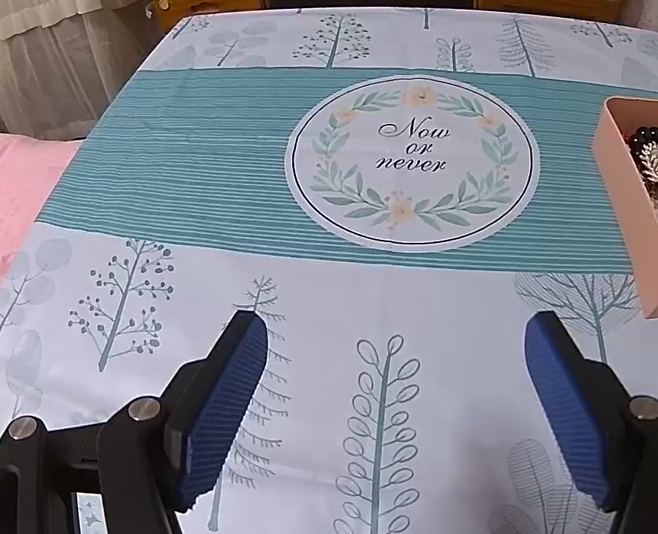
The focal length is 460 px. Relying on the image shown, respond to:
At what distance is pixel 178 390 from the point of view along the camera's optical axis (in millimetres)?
92

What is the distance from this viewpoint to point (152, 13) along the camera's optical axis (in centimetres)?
107.5

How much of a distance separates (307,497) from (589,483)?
18.4 cm

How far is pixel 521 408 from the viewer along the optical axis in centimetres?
23.1

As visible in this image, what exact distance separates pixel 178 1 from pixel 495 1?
0.80 m

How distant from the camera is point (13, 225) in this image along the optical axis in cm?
55.2

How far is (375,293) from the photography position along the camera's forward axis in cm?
28.6

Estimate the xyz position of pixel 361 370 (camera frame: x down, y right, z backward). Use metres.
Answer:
(0.060, 0.018, -0.259)

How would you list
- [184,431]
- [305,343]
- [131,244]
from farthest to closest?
[131,244] > [305,343] > [184,431]

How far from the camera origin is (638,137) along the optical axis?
298 millimetres

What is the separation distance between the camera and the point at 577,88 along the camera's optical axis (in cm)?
37.4

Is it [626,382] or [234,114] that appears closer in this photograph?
[626,382]

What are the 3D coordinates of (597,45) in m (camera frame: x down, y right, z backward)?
(-0.252, 0.310, -0.417)

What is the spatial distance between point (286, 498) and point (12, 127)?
5.763 feet

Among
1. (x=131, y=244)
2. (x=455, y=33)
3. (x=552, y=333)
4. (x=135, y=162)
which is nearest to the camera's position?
(x=552, y=333)

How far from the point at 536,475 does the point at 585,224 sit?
0.18 meters

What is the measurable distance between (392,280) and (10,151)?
75.5 cm

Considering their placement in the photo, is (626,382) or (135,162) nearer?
(626,382)

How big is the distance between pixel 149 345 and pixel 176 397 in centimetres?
21.6

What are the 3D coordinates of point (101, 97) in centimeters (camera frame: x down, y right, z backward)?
(-47.9, -71.6, -120.7)

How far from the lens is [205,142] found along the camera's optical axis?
389mm

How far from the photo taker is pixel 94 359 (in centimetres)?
28.2

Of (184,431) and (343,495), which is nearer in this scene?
(184,431)
